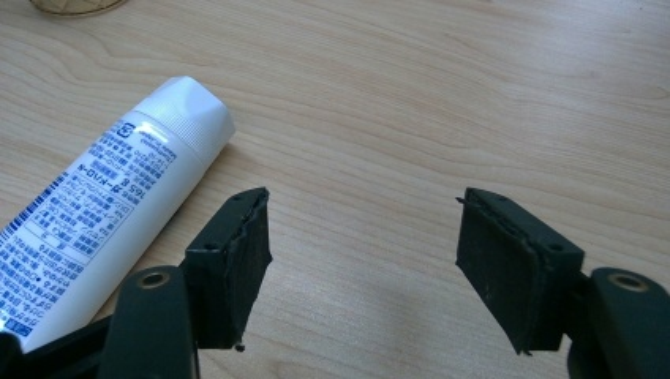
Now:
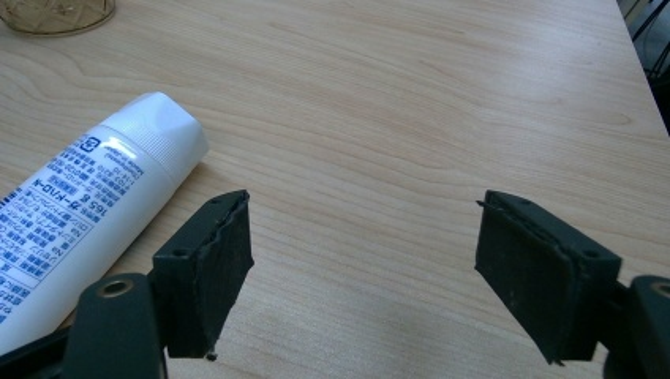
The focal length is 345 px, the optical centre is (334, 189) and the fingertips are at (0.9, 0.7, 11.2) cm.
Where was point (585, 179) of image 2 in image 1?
[614, 158]
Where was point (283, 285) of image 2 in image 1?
[309, 262]
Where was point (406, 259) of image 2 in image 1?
[428, 239]
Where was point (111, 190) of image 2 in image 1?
[148, 174]
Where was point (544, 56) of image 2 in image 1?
[578, 24]
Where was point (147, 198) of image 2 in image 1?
[180, 180]
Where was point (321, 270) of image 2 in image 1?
[345, 249]
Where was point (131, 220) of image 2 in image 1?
[167, 201]
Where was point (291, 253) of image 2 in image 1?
[316, 232]
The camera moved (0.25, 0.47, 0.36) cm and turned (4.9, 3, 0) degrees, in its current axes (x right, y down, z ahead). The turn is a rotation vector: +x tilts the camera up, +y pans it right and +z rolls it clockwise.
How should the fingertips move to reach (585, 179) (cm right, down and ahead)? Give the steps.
In image 1: (614, 158)
Lens distortion: small
With the camera's turn undone = (614, 158) rotated by (-4.9, -3, 0) degrees = (584, 188)
Shift in y = 188 - 179 = 9 px, too small to triangulate
Estimated depth ≈ 18.3 cm
Right of the camera ≈ 13.5 cm
Down from the camera ≈ -0.5 cm
Offset = (right, down, depth) - fingertips = (13.5, -0.5, 18.3) - (0.9, 0.7, 11.2) = (12.6, -1.2, 7.1) cm
Is that point where the fingertips would close? no
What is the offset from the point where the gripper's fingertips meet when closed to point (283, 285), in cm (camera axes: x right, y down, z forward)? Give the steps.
In image 1: (309, 262)
Lens distortion: small
With the camera's turn undone = (309, 262) rotated by (-4.9, -3, 0) degrees = (290, 294)
Shift in y = 294 - 285 = 9 px, too small to triangulate
Estimated depth ≈ 13.6 cm
Right of the camera = (x - centre x) · depth / focal length = (283 - 334) · 13.6 / 345 = -2.0 cm
Down from the camera = (y - centre y) · depth / focal length = (285 - 189) · 13.6 / 345 = 3.8 cm
Offset = (right, down, depth) - fingertips = (-2.0, 3.8, 13.6) - (0.9, 0.7, 11.2) = (-2.9, 3.1, 2.4) cm
Is that point where the fingertips would close? no
